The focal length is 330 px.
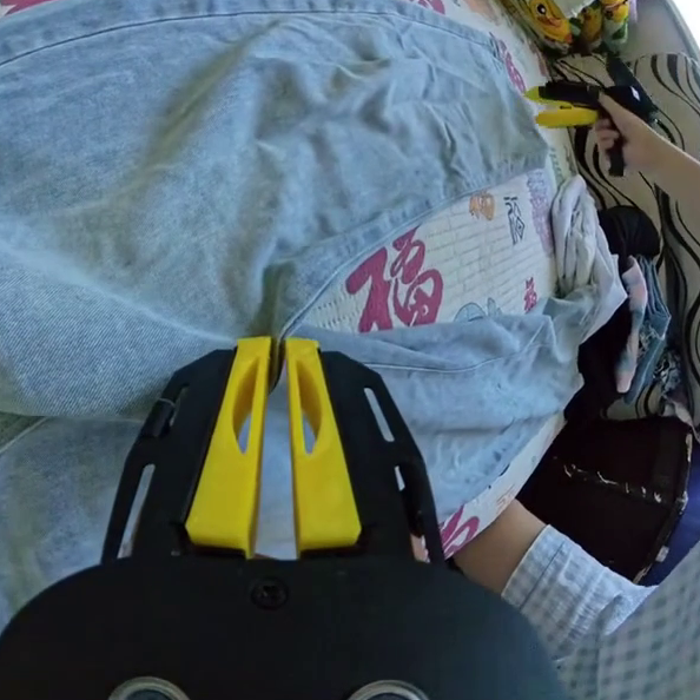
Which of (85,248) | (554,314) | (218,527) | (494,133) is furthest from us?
(554,314)

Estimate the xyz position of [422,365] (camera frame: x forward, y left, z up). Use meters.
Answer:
(0.309, -0.068, -0.015)

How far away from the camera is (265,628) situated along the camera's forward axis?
4.2 centimetres

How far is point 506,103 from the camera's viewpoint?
16.75 inches

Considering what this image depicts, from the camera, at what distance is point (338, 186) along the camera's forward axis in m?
0.244

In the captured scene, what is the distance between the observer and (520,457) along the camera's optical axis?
1.777 ft

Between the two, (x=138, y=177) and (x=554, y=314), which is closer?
(x=138, y=177)

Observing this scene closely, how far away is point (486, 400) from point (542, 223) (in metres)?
0.350

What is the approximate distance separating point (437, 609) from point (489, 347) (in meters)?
0.377

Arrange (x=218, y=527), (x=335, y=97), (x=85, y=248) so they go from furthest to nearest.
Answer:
(x=335, y=97), (x=85, y=248), (x=218, y=527)

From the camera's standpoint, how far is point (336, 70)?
0.230 meters

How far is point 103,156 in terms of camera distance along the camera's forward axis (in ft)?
0.478

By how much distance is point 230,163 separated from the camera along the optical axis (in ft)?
0.632

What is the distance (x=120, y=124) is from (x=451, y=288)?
0.331 metres

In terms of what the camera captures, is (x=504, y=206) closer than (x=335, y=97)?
No

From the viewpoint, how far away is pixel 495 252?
0.402m

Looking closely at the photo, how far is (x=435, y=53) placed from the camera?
1.019ft

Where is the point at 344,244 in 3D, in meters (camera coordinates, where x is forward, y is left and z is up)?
(0.250, 0.002, 0.081)

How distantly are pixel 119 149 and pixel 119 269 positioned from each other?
83 millimetres

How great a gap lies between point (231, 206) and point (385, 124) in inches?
6.92

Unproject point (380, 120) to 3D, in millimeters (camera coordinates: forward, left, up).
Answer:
(262, -37, 207)

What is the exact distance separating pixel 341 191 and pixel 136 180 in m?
0.154

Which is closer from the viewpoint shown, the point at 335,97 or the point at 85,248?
the point at 85,248
